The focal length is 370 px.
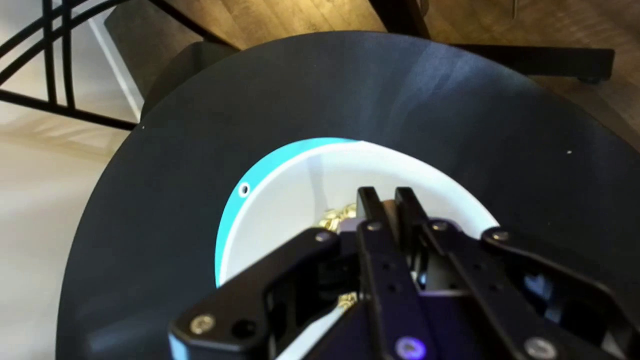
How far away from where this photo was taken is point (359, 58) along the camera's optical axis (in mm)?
515

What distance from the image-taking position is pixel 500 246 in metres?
0.12

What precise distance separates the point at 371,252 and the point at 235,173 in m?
0.52

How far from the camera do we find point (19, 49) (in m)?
1.05

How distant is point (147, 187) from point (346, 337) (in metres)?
0.68

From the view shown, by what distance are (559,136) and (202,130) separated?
20.46 inches

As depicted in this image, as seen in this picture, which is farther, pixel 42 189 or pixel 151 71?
pixel 151 71

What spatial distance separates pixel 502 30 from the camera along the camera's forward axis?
114.5cm

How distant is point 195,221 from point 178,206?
0.05 m

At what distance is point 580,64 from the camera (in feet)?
3.31

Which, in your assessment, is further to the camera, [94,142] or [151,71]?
[151,71]

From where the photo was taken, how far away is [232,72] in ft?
1.99

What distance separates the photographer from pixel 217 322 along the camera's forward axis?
85 mm

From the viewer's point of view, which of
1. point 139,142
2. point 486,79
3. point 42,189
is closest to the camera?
point 486,79

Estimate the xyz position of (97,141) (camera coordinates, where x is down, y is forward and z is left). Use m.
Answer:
(-0.143, 1.355, 0.830)

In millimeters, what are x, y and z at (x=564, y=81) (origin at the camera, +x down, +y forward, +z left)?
(-290, 1070, -706)

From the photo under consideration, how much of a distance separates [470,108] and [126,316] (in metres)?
0.68

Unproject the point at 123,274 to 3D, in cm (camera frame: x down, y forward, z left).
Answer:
(17.8, 69.1, 37.5)

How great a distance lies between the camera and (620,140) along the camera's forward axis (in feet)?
1.26

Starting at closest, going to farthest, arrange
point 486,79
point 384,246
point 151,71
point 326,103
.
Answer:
point 384,246 → point 486,79 → point 326,103 → point 151,71

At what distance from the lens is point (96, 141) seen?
134.7 cm

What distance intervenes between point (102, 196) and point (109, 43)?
1.61 metres

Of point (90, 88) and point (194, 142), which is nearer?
point (194, 142)
